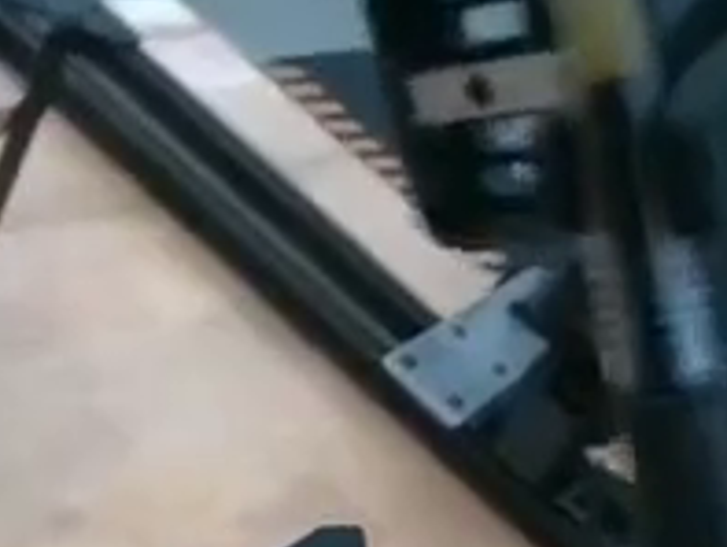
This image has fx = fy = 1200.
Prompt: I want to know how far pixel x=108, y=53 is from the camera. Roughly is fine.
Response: about 27 in

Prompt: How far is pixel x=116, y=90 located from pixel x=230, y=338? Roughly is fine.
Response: about 7 in

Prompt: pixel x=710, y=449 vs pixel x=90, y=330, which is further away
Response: pixel x=90, y=330

